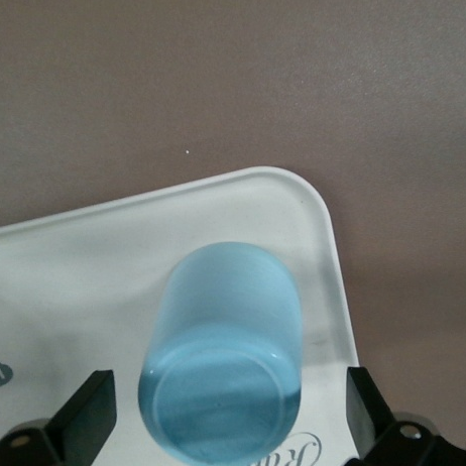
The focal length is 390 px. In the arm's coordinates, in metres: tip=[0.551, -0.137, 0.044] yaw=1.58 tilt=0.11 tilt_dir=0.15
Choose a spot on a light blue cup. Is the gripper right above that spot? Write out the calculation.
Light blue cup: at (219, 392)
Going straight down, the gripper lands at: (232, 376)
Gap right in the picture ≈ -0.002 m
Gap up in the picture ≈ 0.015 m (measured parallel to the ground, though from here the point appears below the landing spot)
Picture right, in the arm's axes = (cos(yaw), sin(yaw)) = (cos(1.58), sin(1.58)) = (-0.009, 1.000)
Picture up, in the arm's axes = (-sin(yaw), cos(yaw)) = (-1.000, -0.009)
Move = gap right · picture right + gap up · picture up = -0.002 · (-0.009, 1.000) + 0.015 · (-1.000, -0.009) = (-0.015, -0.002) m
New position = tip + move = (0.551, -0.137) + (-0.015, -0.002) = (0.536, -0.139) m
Length of the move = √((-0.015)² + (-0.002)²) = 0.015 m
Lined up (within 0.02 m)? 0.015 < 0.02, so yes
